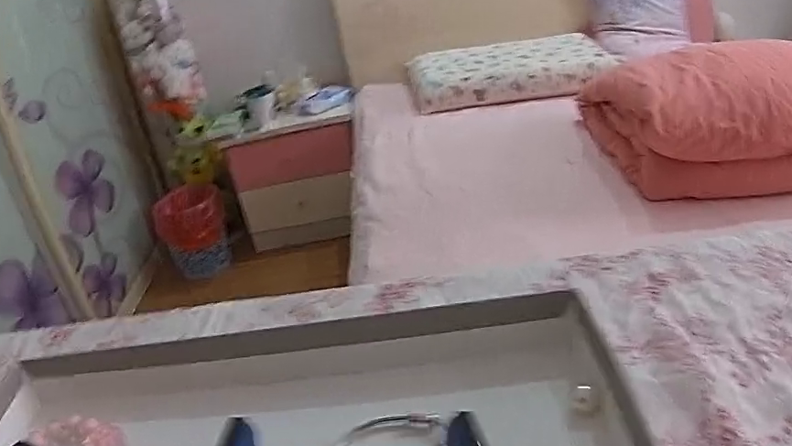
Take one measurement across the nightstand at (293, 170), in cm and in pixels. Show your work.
Physical size: about 46.9 cm
Edge pixels: (283, 115), (307, 242)
Apparent size = sqrt((307 - 283)^2 + (242 - 115)^2) = 129 px
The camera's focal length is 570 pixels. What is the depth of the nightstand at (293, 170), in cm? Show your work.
Distance = focal length * physical size / apparent size = 570 * 46.9 / 129 = 207.2 cm
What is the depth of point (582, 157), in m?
1.20
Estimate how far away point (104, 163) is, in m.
1.88
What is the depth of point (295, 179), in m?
1.93
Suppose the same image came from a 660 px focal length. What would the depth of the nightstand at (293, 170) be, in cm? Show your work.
Distance = focal length * physical size / apparent size = 660 * 46.9 / 129 = 240.0 cm
